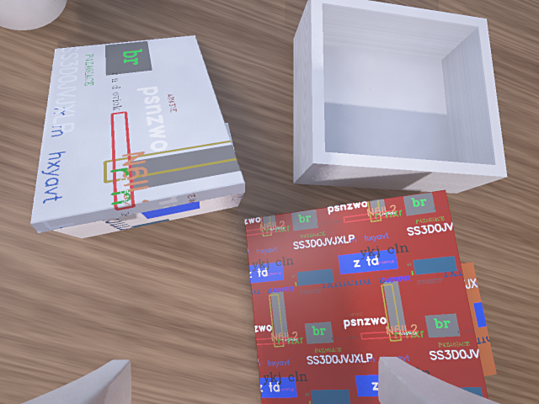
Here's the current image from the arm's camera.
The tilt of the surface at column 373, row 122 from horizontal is 0 deg.
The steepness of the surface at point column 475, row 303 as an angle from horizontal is 0 deg.
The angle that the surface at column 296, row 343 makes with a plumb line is 64 deg.
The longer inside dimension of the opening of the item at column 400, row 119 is 121 mm.
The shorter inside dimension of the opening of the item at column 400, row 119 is 107 mm.
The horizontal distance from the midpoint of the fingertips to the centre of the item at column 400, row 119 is 200 mm.
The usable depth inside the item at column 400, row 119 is 42 mm.
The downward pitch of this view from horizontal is 75 deg.
